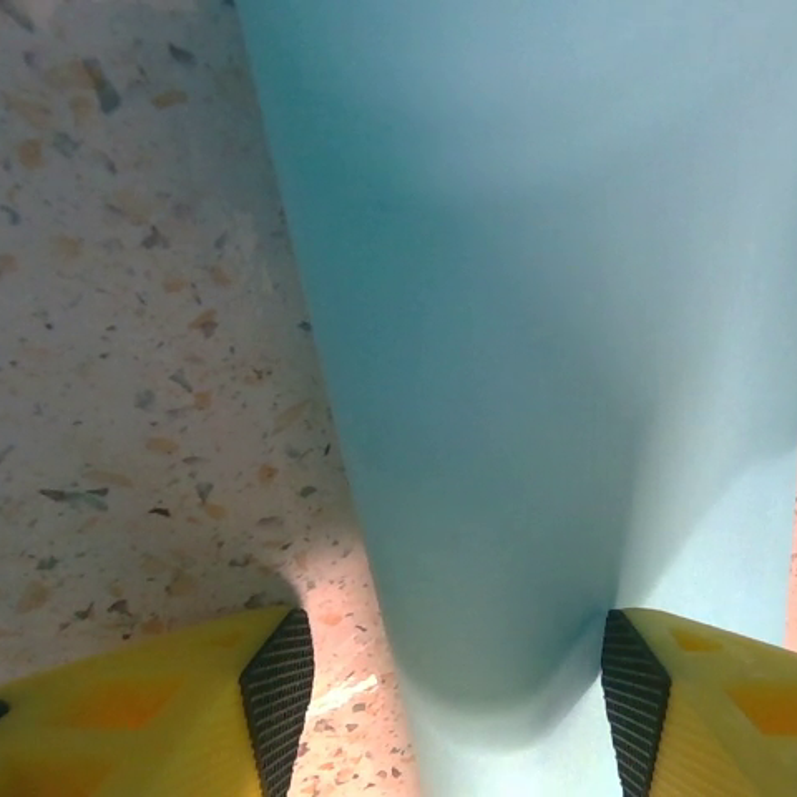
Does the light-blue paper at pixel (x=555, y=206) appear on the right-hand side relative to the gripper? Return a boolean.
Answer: True
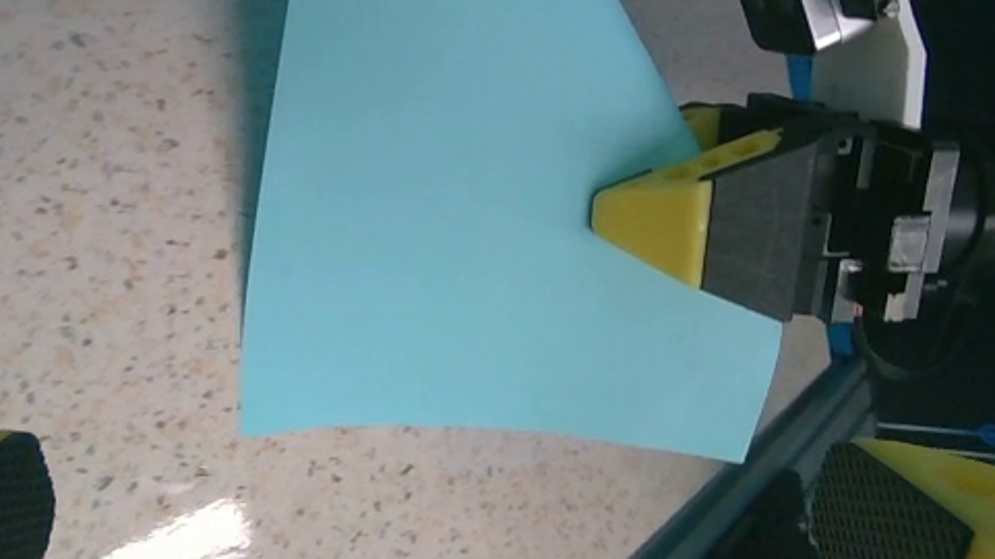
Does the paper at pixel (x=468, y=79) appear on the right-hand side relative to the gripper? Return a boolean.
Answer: True
